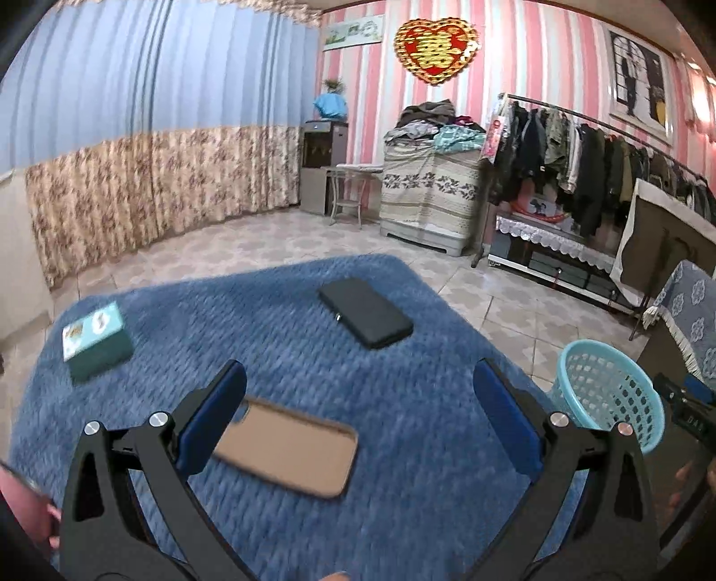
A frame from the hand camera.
> distance camera pixel (307, 193)
(Unit: feet) Format: JSON
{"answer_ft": 9.4}
> How far is pixel (318, 162) from where the picture was taken? (Unit: feet) Format: JSON
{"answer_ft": 8.8}
> i need the depth for pixel (514, 103)
(Unit: feet) Format: JSON
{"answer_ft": 4.7}
> What depth would a depth sensor at the camera report for pixel (539, 115)? (Unit: feet) Format: JSON
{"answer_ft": 4.4}
> Which is farther away in this picture, pixel (344, 441) or pixel (174, 283)? Format: JSON
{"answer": "pixel (174, 283)"}
